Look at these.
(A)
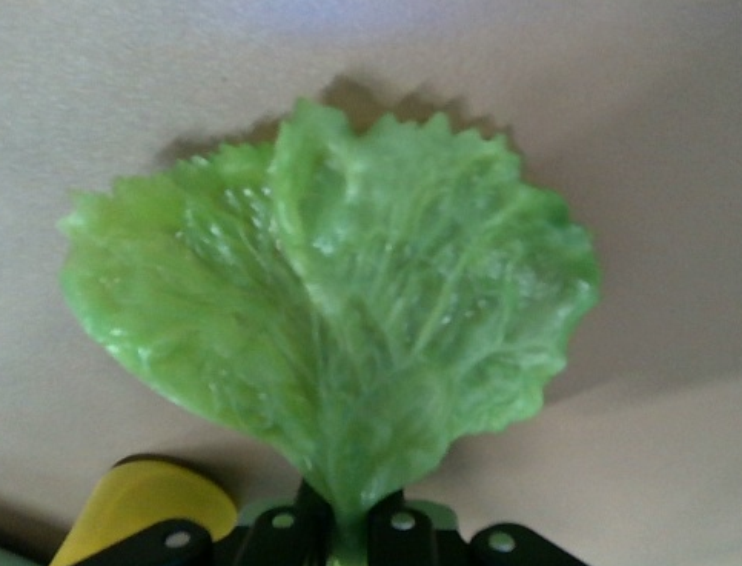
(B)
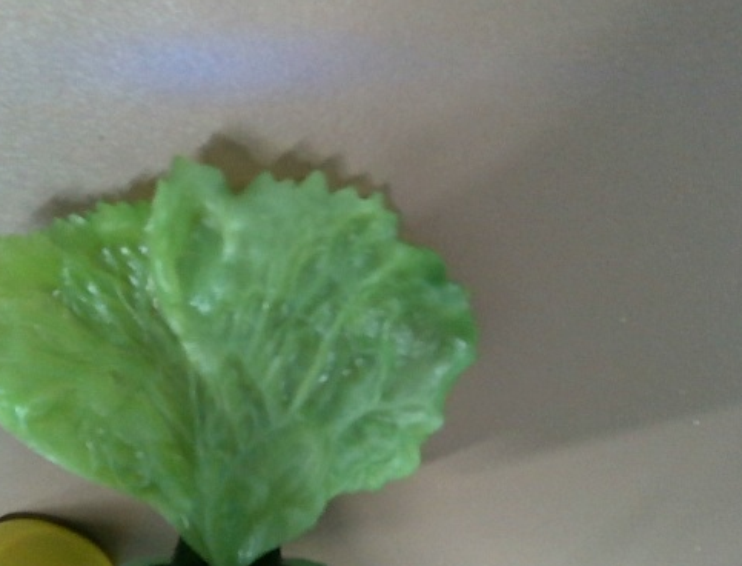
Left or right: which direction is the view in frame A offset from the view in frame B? left
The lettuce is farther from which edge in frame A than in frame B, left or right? left
